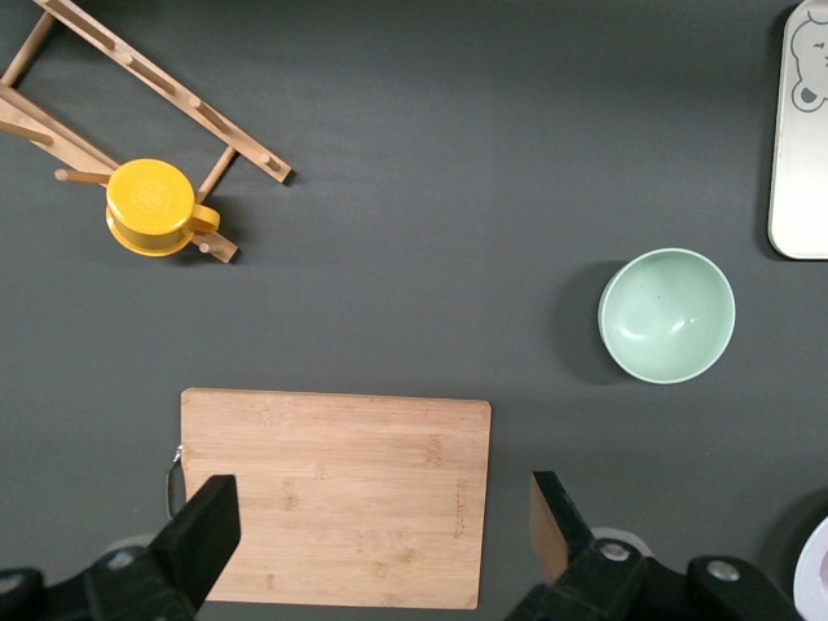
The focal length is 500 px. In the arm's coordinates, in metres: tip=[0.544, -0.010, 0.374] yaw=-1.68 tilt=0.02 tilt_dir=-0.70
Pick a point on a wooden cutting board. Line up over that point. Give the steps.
Wooden cutting board: pixel (364, 488)
Spot straight below the gripper: (405, 348)
Gap right in the image ≈ -0.049 m
Gap up in the image ≈ -0.151 m
Image right, in the arm's axes = (cos(yaw), sin(yaw)) = (cos(-1.68), sin(-1.68)) = (-0.109, -0.994)
Image up, in the arm's axes = (-sin(yaw), cos(yaw)) = (0.994, -0.109)
Move = gap right × image right + gap up × image up = -0.049 × (-0.109, -0.994) + (-0.151) × (0.994, -0.109) = (-0.145, 0.065) m
Target = tip + move = (0.544, -0.010) + (-0.145, 0.065) = (0.399, 0.055) m
Length of the move = √((-0.145)² + 0.065²) = 0.159 m
Lined up to begin with (within 0.02 m)? 0.159 ≥ 0.02, so no
